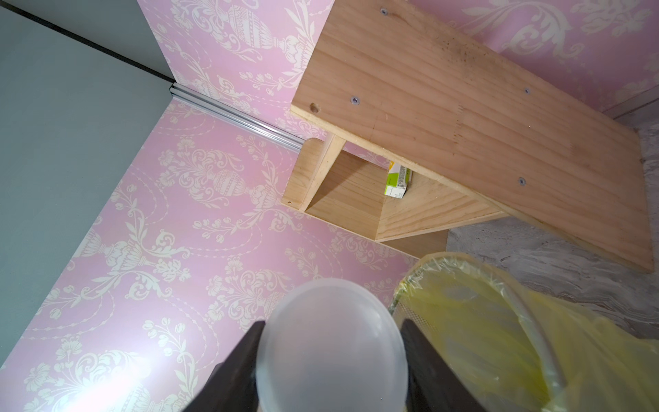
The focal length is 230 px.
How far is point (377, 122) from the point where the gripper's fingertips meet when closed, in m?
0.202

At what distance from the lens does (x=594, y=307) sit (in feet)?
1.086

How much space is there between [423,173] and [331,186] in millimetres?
390

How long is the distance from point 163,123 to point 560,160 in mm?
955

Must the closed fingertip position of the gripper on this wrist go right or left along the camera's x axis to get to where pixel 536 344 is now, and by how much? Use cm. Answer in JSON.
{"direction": "right", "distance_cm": 13.3}

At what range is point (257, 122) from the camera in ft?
2.594

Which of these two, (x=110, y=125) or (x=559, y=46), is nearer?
(x=559, y=46)

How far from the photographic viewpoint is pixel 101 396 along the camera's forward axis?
1.794ft

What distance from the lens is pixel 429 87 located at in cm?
27.0

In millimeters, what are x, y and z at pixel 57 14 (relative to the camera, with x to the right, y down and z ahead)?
(-920, -588, 777)

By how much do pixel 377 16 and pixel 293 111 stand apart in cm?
16.0

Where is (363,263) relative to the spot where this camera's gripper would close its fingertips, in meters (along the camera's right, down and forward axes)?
(0.116, 0.143, 0.694)

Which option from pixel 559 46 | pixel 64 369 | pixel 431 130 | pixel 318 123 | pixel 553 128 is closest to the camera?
pixel 318 123

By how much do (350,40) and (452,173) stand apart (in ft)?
0.585

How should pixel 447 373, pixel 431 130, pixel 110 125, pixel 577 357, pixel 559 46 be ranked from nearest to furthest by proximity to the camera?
pixel 447 373 → pixel 577 357 → pixel 431 130 → pixel 559 46 → pixel 110 125

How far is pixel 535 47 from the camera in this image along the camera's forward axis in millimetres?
367

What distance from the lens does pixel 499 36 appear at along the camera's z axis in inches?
14.50

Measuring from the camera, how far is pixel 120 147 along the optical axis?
70.5 centimetres

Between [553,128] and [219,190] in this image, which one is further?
[219,190]

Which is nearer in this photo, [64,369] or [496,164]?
[496,164]

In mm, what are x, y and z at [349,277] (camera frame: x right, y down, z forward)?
(67, 233, 766)

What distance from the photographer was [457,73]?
0.286 m

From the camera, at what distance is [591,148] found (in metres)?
0.315

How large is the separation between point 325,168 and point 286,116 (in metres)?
0.480

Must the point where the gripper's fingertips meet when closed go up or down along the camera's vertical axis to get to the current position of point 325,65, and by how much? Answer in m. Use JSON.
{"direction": "up", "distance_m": 0.185}

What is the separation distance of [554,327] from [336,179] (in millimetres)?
517

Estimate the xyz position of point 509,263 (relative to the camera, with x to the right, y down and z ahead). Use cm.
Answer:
(36.8, 11.6, 47.2)
